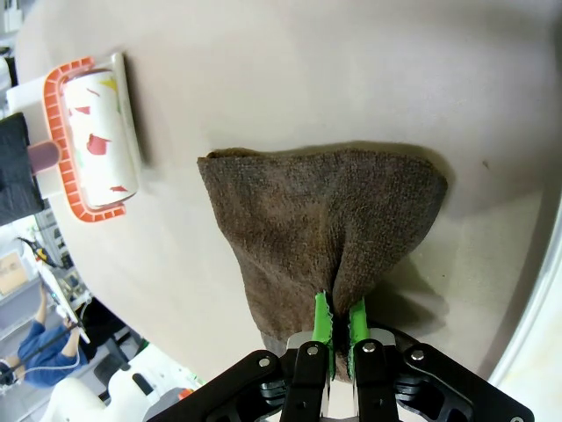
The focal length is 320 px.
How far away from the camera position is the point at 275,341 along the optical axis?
0.718 feet

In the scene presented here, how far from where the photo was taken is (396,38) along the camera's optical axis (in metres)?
0.114

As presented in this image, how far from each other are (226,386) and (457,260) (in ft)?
0.400

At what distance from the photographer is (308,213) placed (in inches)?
6.34

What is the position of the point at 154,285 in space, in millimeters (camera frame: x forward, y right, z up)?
(369, -150, -79)

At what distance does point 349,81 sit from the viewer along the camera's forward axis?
0.135 meters

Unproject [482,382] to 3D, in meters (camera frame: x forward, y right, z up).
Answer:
(0.072, 0.061, -0.048)

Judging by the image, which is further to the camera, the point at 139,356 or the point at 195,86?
the point at 139,356

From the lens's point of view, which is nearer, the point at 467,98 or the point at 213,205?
the point at 467,98

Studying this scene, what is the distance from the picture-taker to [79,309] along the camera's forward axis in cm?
181.3

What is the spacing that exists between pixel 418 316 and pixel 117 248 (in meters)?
0.374

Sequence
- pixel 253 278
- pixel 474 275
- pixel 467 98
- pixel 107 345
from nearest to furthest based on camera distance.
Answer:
1. pixel 467 98
2. pixel 474 275
3. pixel 253 278
4. pixel 107 345

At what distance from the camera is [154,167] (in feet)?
0.838

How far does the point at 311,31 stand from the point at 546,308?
0.595 ft

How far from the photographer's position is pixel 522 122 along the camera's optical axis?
9.7 cm

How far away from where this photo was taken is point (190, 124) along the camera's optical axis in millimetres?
207

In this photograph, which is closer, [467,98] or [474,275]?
[467,98]

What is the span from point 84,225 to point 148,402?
15.87 inches

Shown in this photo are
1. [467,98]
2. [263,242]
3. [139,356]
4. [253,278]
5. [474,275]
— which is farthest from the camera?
[139,356]

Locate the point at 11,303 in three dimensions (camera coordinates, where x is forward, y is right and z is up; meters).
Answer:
(3.274, -3.699, -1.160)

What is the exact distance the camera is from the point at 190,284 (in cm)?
30.6

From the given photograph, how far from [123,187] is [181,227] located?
64 mm

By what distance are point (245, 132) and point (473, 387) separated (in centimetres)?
16.8
